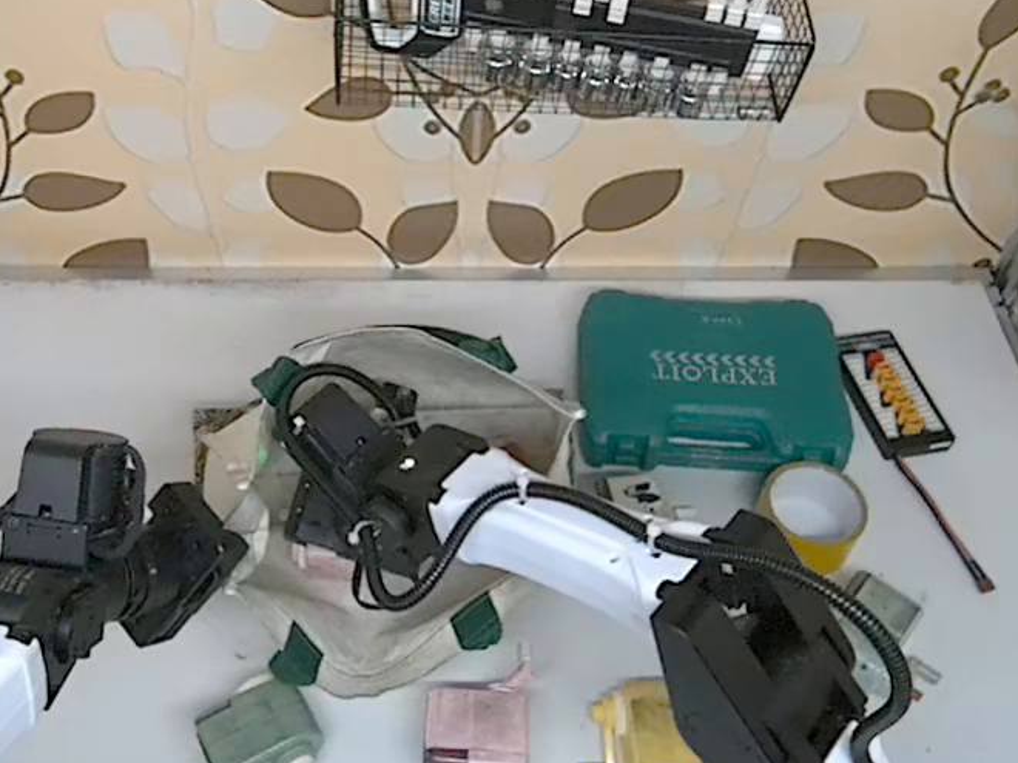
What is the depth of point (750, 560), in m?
0.603
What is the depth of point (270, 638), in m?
0.829
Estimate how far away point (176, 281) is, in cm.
121.8
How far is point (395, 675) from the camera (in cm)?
86.0
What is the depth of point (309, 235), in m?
1.216
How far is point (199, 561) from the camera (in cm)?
74.2
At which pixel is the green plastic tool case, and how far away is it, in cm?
(679, 383), 106.7 cm
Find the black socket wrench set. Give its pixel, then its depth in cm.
(517, 19), 86.9 cm
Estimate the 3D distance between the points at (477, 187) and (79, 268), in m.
0.445
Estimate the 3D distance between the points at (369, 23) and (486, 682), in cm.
53.4
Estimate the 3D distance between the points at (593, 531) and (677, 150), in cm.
60.0
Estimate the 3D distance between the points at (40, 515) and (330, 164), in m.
0.601
